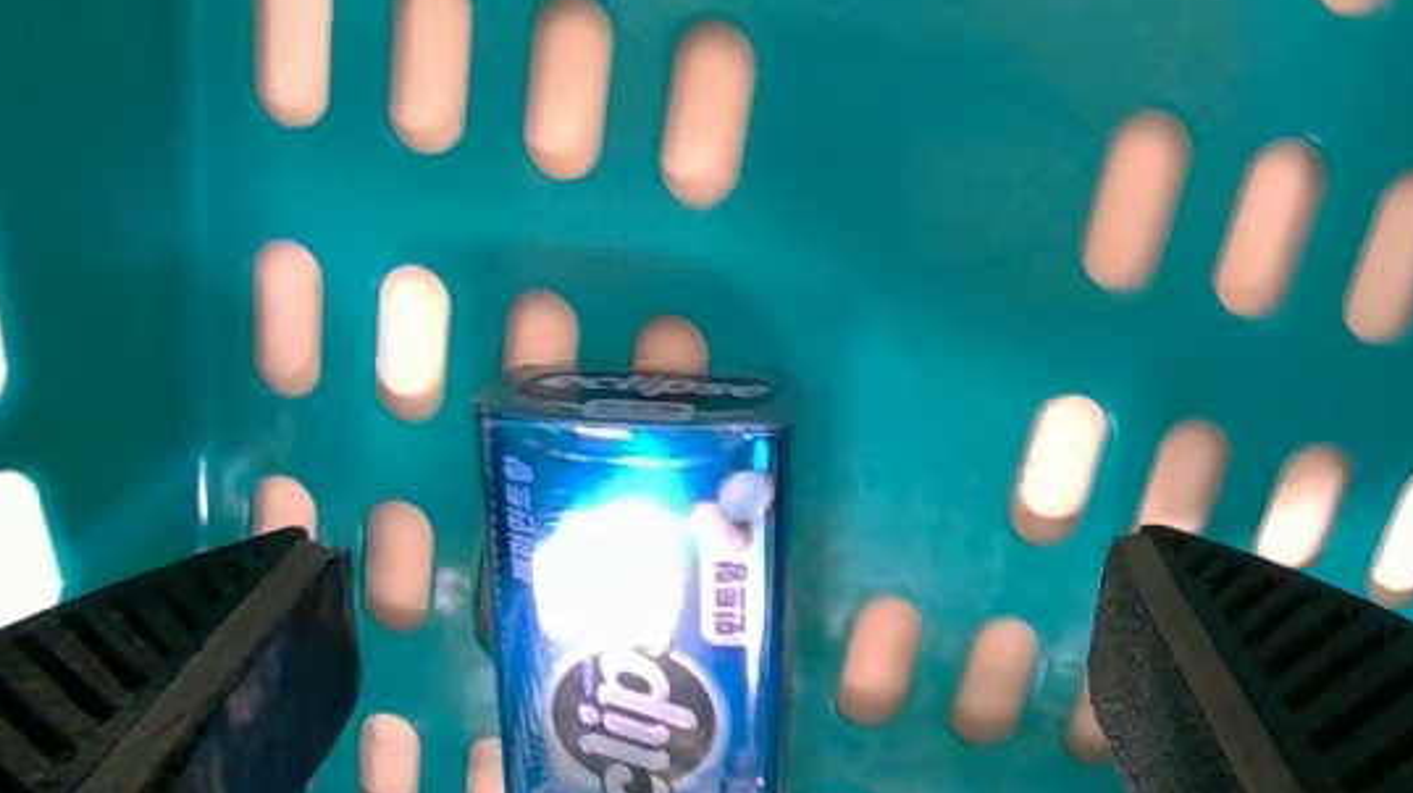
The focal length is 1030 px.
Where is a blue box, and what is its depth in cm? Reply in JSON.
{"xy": [634, 484], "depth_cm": 12.1}
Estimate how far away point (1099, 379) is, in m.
0.140
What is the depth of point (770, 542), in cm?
12.5
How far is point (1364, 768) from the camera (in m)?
0.078
